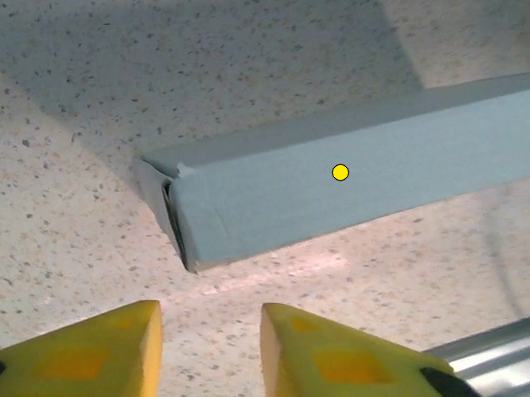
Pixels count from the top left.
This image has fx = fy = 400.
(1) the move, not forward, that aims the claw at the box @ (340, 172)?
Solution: right 36 millimeters / up 23 millimeters
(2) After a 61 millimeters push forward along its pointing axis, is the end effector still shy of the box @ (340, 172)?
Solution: no
